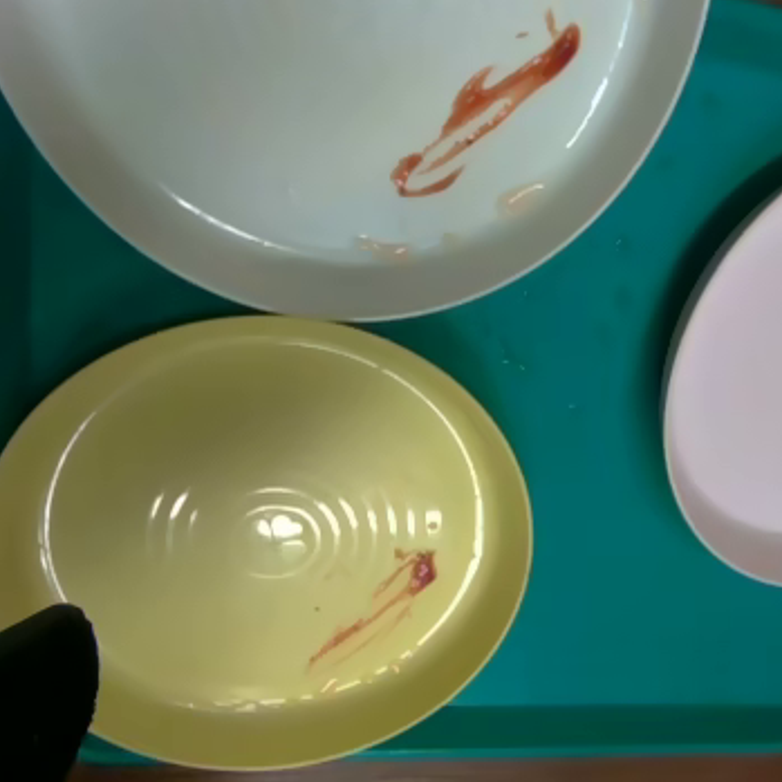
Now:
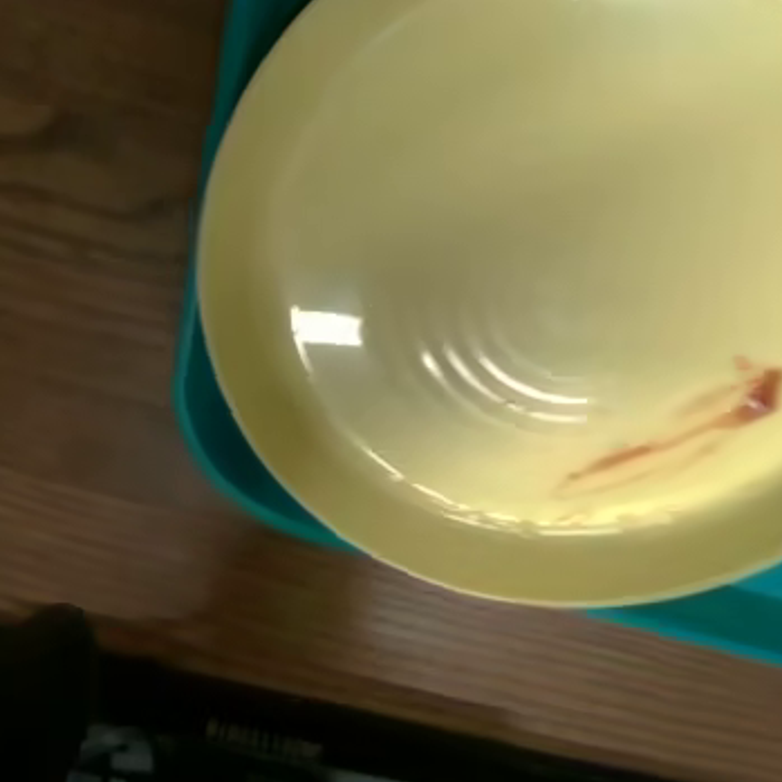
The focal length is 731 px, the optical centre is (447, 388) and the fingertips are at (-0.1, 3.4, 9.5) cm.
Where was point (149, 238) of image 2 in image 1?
out of view
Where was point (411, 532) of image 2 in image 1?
[203, 732]
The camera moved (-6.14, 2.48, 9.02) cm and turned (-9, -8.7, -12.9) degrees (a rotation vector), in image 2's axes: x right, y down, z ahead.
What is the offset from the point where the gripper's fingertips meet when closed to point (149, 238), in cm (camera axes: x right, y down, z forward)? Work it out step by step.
Same point in image 1: out of view, so can't triangulate
Depth ≈ 18.9 cm
Right of the camera = (x - centre x) · depth / focal length = (149 - 447) · 18.9 / 731 = -7.7 cm
Down from the camera = (y - centre y) · depth / focal length = (238 - 388) · 18.9 / 731 = -3.9 cm
From the fingertips = (right, down, depth) - fingertips = (-7.7, -3.9, 18.9) - (-0.1, 3.4, 9.5) = (-7.6, -7.3, 9.4) cm
Would the fingertips close on that exact spot? no
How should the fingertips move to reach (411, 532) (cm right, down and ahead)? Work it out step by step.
Same point in image 1: (203, 732)
Lens distortion: small
With the camera's turn undone = (203, 732) rotated by (9, 8.7, 12.9) degrees = (279, 546)
Disparity in x = 279 - 411 = -132 px
Pixels from centre = 279 - 447 = -168 px
Depth = (focal length · move right - pixels from centre · move ahead) / disparity = (731 · (-6.14) - (-168) · 9.02) / (-132) = (-4488.34 - (-1515.36)) / (-132) = -2972.98 / (-132) = 22.5 cm
Right of the camera = (x - centre x) · depth / focal length = (411 - 447) · 22.5 / 731 = -1.1 cm
Down from the camera = (y - centre y) · depth / focal length = (532 - 388) · 22.5 / 731 = 4.4 cm
From the fingertips = (right, down, depth) - fingertips = (-1.1, 4.4, 22.5) - (-0.1, 3.4, 9.5) = (-1.0, 1.0, 13.0) cm
Would the fingertips close on that exact spot? no
